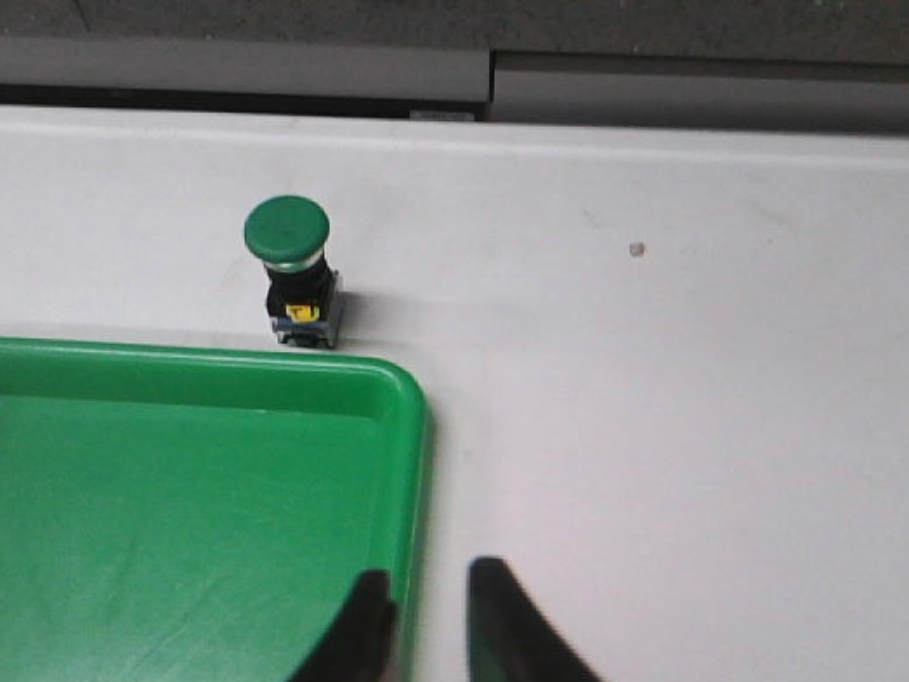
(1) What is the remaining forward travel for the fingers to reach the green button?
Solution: Only counting the approach direction, the green button is forward of the fingertip plane by 28.1 cm.
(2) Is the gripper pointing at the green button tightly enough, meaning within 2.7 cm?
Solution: No.
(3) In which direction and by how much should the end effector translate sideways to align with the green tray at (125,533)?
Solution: Lining my fingers up with the green tray takes a sideways move of 13.9 cm to the left.
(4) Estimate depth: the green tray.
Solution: From the look of it, the green tray is 38.8 cm from the camera.
